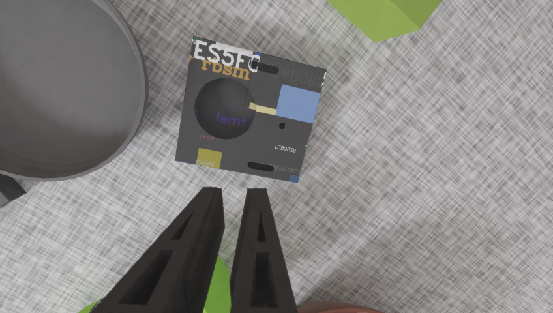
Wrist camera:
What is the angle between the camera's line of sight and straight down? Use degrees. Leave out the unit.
16
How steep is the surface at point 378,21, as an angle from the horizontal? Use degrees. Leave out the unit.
90
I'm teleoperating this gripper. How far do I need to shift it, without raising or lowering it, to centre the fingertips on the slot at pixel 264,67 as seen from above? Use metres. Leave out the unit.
0.06
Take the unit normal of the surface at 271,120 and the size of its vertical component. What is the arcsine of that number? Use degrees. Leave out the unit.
90
